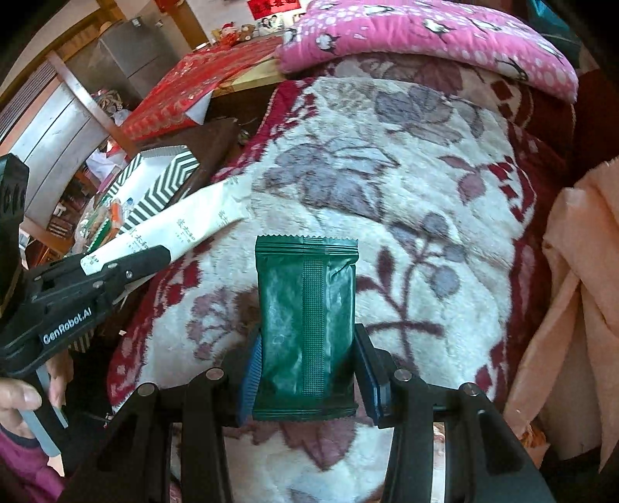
The z-distance from the camera to point column 491, row 226 is one hundred sixty-seven millimetres.
The z-distance from the camera to the green packet at column 306, row 325 is one hundred six millimetres.
The z-distance from the camera to point column 412, row 157 is two hundred fifteen millimetres.
The z-distance from the camera to point column 443, row 94 is two hundred twenty-four millimetres.
The z-distance from the camera to point column 293, row 201 is two hundred eighteen millimetres.
The z-distance from the camera to point column 439, row 269 is one hundred fifty-eight millimetres.
The estimated depth of point column 441, row 167 from the camera is two hundred six millimetres.
